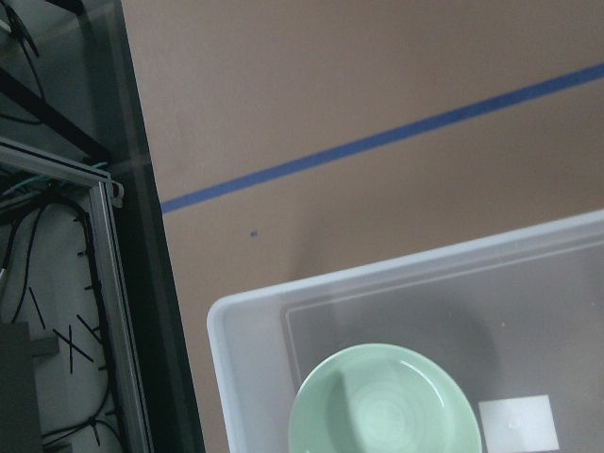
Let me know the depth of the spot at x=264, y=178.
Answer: 360 millimeters
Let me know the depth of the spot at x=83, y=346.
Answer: 1217 millimeters
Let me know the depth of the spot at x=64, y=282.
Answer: 1254 millimeters
